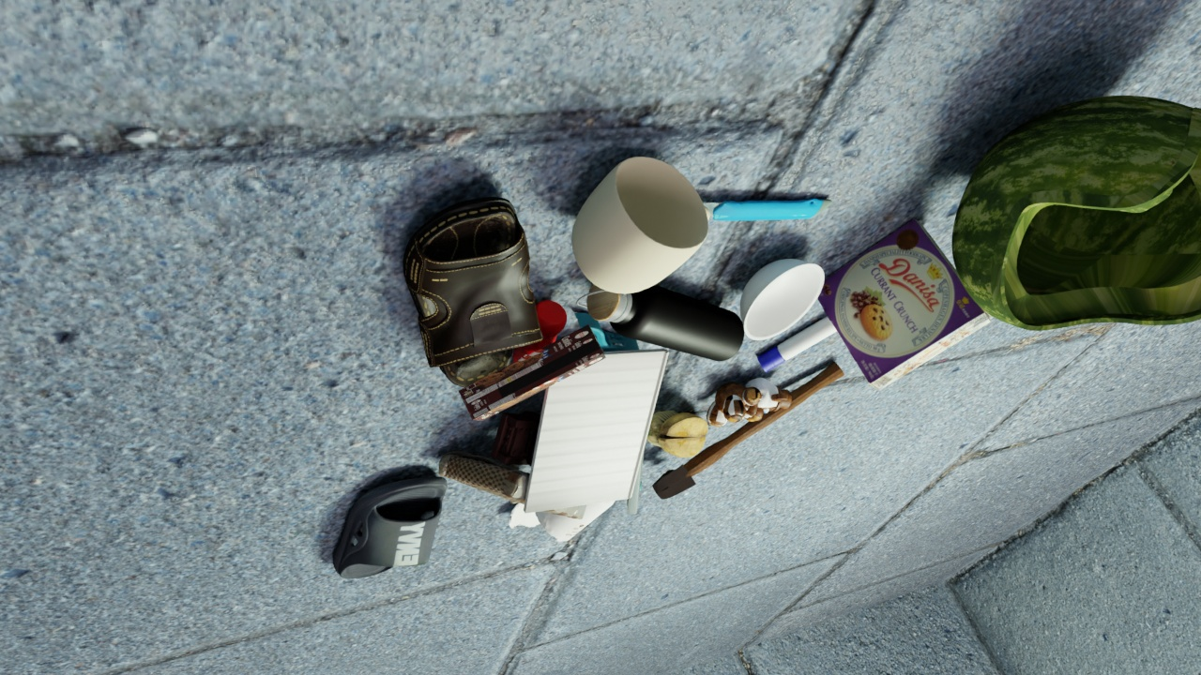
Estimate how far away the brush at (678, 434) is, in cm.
115.7
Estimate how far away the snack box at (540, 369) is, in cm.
85.0
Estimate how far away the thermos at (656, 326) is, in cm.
91.4
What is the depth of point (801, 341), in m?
1.117
